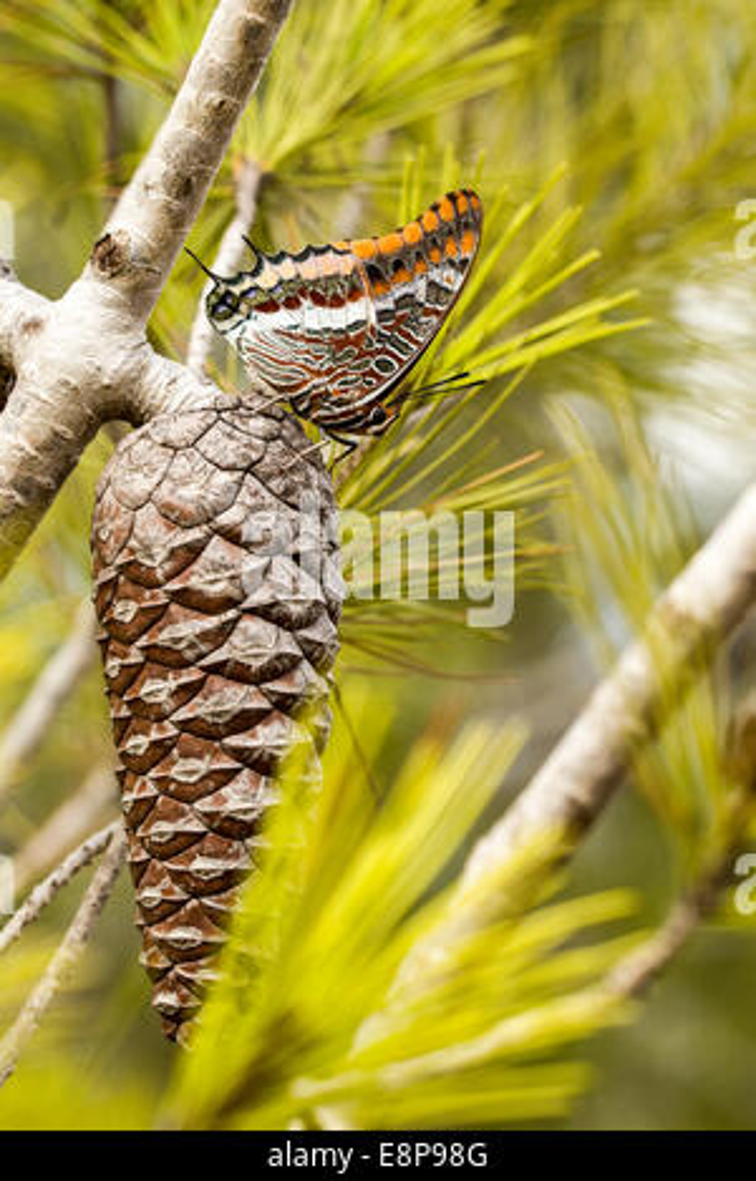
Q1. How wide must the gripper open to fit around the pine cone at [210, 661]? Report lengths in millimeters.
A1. 35 mm

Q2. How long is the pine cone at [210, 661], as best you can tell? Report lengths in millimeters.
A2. 98 mm

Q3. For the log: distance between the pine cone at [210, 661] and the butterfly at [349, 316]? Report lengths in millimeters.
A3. 61 mm

